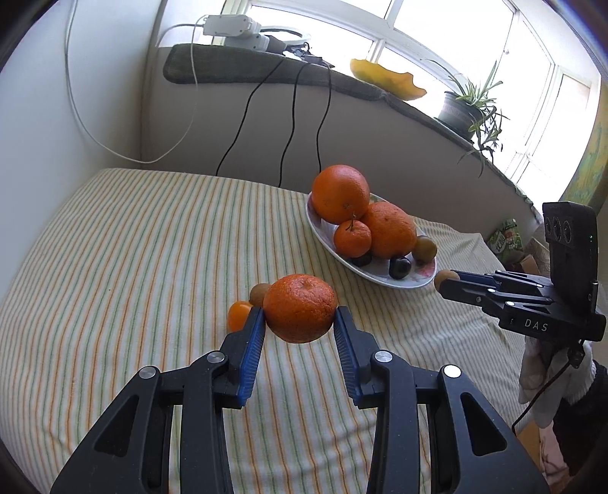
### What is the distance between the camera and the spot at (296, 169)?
18.2 in.

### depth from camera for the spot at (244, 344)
Looks like 3.3 in.

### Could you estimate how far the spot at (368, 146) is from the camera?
17.7 in, roughly.

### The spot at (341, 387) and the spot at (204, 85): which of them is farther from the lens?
I'd go with the spot at (204, 85).

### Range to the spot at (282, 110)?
Roughly 14.4 in from the viewpoint.

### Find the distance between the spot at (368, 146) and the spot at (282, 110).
About 7.9 in.

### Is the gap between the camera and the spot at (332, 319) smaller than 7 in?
yes

